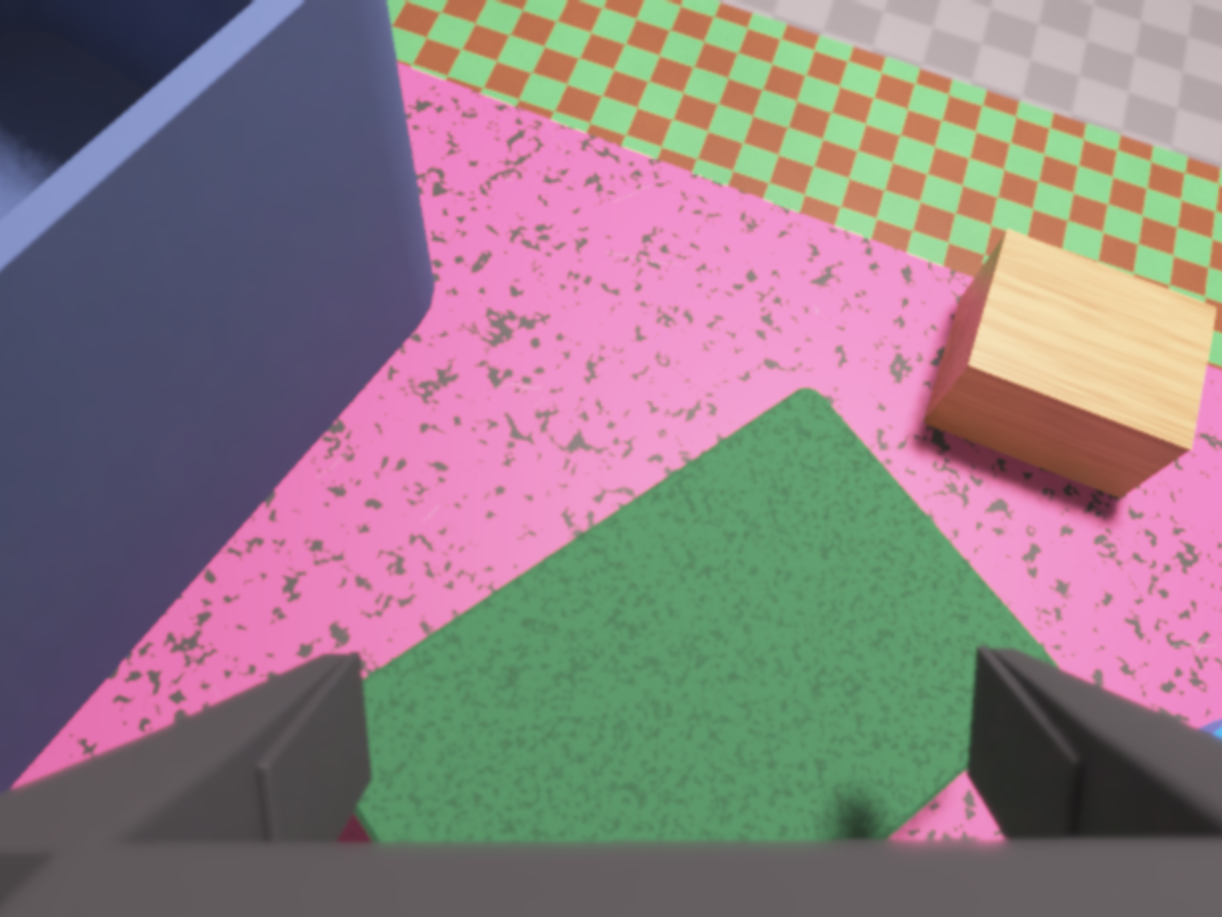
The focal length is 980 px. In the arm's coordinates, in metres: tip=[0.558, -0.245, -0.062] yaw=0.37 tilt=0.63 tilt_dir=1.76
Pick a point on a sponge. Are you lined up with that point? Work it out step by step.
Sponge: pixel (701, 663)
Going straight down, the gripper lands at: (647, 743)
Gap right in the picture: about 0.008 m
Gap up in the picture: about 0.012 m
Picture right, in the arm's axes = (cos(yaw), sin(yaw)) = (cos(0.37), sin(0.37)) = (0.932, 0.362)
Picture up, in the arm's axes = (-sin(yaw), cos(yaw)) = (-0.362, 0.932)
Move = gap right * picture right + gap up * picture up = 0.008 * (0.932, 0.362) + 0.012 * (-0.362, 0.932) = (0.003, 0.014) m
Target = tip + move = (0.558, -0.245) + (0.003, 0.014) = (0.561, -0.231) m
Length of the move = sqrt(0.003^2 + 0.014^2) = 0.014 m
Lined up (within 0.02 m)? 0.014 < 0.02, so yes
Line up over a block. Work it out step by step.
Block: pixel (1074, 366)
Going straight down, the gripper lands at: (647, 743)
Gap right in the picture: about 0.087 m
Gap up in the picture: about 0.077 m
Picture right, in the arm's axes = (cos(yaw), sin(yaw)) = (cos(0.37), sin(0.37)) = (0.932, 0.362)
Picture up, in the arm's axes = (-sin(yaw), cos(yaw)) = (-0.362, 0.932)
Move = gap right * picture right + gap up * picture up = 0.087 * (0.932, 0.362) + 0.077 * (-0.362, 0.932) = (0.053, 0.103) m
Target = tip + move = (0.558, -0.245) + (0.053, 0.103) = (0.611, -0.142) m
Length of the move = sqrt(0.053^2 + 0.103^2) = 0.116 m
Lined up already (within 0.02 m)? 0.116 >= 0.02, so no
